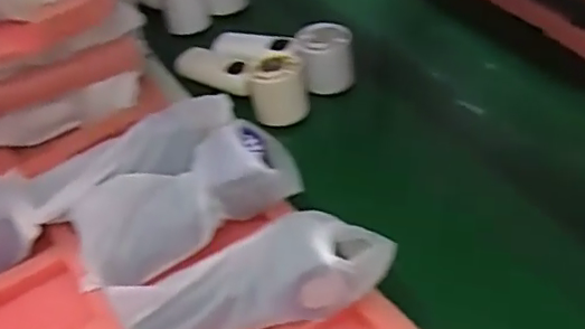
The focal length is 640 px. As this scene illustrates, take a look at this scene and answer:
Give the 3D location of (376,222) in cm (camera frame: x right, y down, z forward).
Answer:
(7.7, 5.3, 60.2)

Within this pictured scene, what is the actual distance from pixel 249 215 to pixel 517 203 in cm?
24.5

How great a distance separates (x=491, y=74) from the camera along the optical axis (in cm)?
70.8

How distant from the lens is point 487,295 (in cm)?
56.3

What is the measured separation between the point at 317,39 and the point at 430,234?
0.746ft

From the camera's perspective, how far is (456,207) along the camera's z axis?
0.603 metres

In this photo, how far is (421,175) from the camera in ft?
2.052

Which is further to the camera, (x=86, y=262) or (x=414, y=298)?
(x=414, y=298)

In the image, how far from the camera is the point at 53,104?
0.612 metres

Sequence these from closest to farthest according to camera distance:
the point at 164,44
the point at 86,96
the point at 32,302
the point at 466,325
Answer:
the point at 32,302 → the point at 466,325 → the point at 86,96 → the point at 164,44

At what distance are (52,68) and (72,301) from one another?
23.0 centimetres

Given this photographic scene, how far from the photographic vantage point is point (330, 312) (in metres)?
0.444

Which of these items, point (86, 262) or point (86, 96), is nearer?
point (86, 262)

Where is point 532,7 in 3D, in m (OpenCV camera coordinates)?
(0.283, -0.185, 0.767)

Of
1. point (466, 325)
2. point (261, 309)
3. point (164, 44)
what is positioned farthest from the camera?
point (164, 44)

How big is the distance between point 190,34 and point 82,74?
19.2cm

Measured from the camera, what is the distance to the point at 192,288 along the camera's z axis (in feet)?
1.434

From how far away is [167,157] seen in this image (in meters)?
0.529

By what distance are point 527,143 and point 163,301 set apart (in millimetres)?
382

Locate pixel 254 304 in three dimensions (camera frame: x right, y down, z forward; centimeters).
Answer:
(-2.6, 9.3, 43.0)

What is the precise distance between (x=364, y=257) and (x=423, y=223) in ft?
0.579

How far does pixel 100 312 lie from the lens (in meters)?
0.467

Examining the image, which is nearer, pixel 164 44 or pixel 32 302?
pixel 32 302
